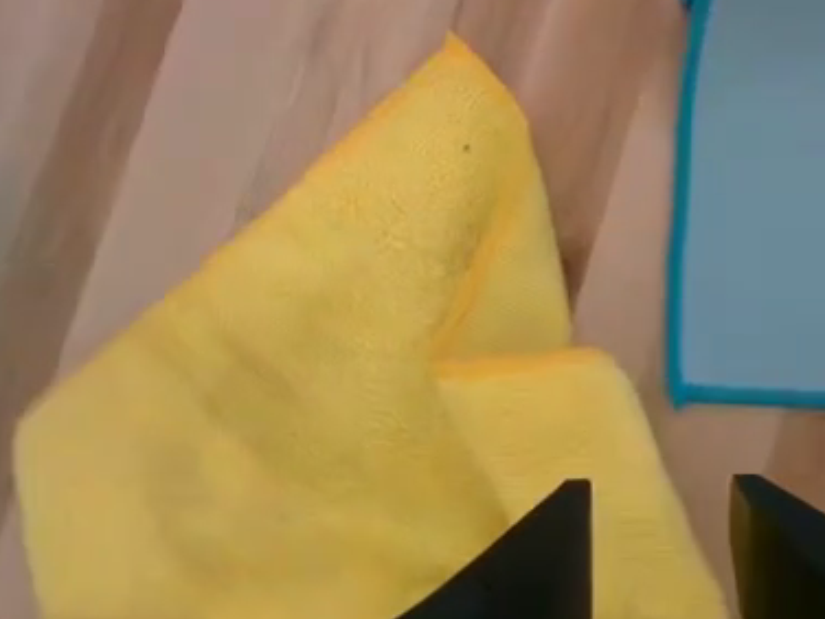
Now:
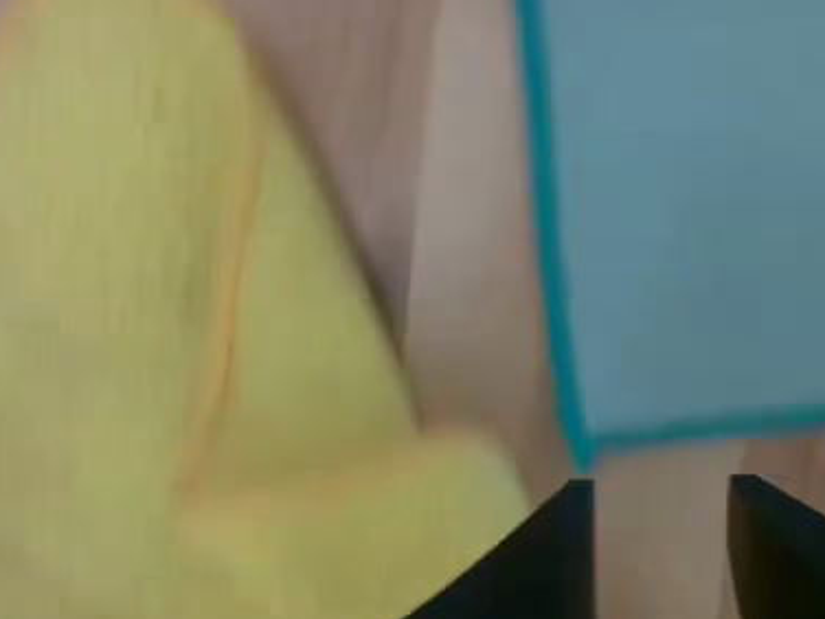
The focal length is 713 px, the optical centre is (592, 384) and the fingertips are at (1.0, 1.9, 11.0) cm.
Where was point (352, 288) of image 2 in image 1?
[554, 261]
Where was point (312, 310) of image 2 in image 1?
[532, 268]
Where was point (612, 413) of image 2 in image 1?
[698, 373]
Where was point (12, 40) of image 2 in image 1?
[399, 104]
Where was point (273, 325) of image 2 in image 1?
[508, 272]
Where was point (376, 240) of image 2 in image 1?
[570, 241]
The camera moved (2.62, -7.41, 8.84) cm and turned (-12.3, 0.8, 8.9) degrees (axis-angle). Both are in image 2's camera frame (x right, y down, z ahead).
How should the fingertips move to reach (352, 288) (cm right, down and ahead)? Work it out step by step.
In image 1: (554, 261)
Lens distortion: small
Without the rotation = (554, 261) rotated by (12.3, -0.8, -8.9) degrees = (509, 104)
Parallax in y = 104 − 288 = -184 px
Pixels from centre = 104 − 384 = -280 px
Depth = (focal length × move down − pixels from centre × move ahead) ÷ parallax = (713 × (-7.41) − (-280) × 8.84) ÷ (-184) = (-5283.33 − (-2475.2)) ÷ (-184) = -2808.13 ÷ (-184) = 15.3 cm
Right of the camera = (x − centre x) × depth ÷ focal length = (352 − 592) × 15.3 ÷ 713 = -5.2 cm
Down from the camera = (y − centre y) × depth ÷ focal length = (288 − 384) × 15.3 ÷ 713 = -2.1 cm
From the fingertips = (right, down, depth) − fingertips = (-5.2, -2.1, 15.3) − (1.0, 1.9, 11.0) = (-6.2, -4.0, 4.3) cm
Between the fingers? no
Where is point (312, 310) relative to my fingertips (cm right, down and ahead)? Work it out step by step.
In image 1: (532, 268)
Lens distortion: small
Without the rotation = (532, 268) rotated by (12.3, -0.8, -8.9) degrees = (487, 115)
Parallax in y = 115 − 310 = -195 px
Pixels from centre = 115 − 384 = -269 px
Depth = (focal length × move down − pixels from centre × move ahead) ÷ parallax = (713 × (-7.41) − (-269) × 8.84) ÷ (-195) = (-5283.33 − (-2377.96)) ÷ (-195) = -2905.37 ÷ (-195) = 14.9 cm
Right of the camera = (x − centre x) × depth ÷ focal length = (312 − 592) × 14.9 ÷ 713 = -5.9 cm
Down from the camera = (y − centre y) × depth ÷ focal length = (310 − 384) × 14.9 ÷ 713 = -1.5 cm
From the fingertips = (right, down, depth) − fingertips = (-5.9, -1.5, 14.9) − (1.0, 1.9, 11.0) = (-6.9, -3.4, 3.9) cm
Between the fingers? no
